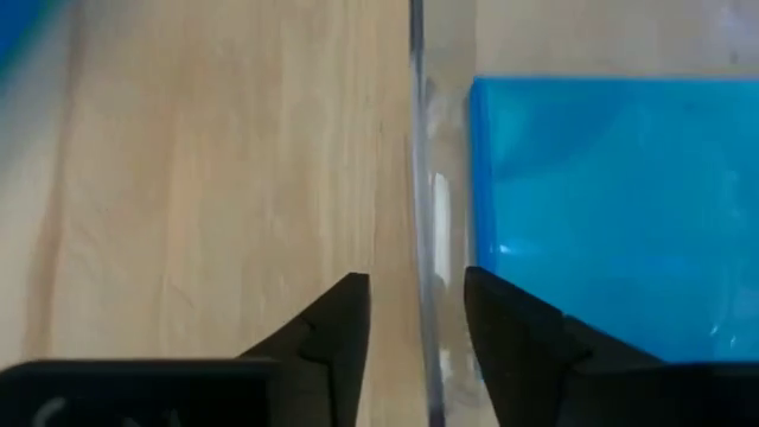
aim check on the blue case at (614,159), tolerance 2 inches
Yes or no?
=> no
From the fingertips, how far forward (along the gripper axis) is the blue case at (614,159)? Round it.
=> 8 centimetres
